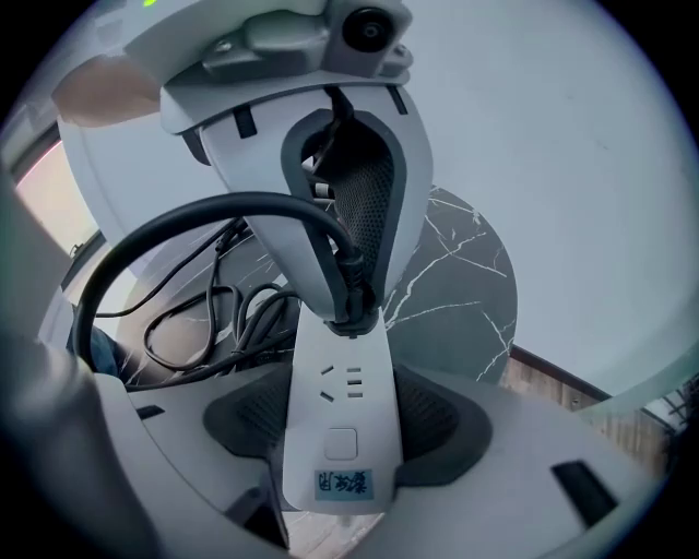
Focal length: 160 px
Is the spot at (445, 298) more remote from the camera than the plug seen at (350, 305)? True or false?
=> True.
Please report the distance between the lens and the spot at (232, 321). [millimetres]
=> I'd estimate 127 millimetres.
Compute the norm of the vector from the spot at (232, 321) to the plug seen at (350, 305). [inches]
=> Somewhere around 4.4 inches.
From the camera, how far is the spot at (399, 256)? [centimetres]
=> The camera is 9.2 centimetres from the spot at (399, 256).
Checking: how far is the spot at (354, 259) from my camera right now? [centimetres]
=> Maybe 8.4 centimetres.
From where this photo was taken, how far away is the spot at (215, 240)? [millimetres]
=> It's 247 millimetres away.
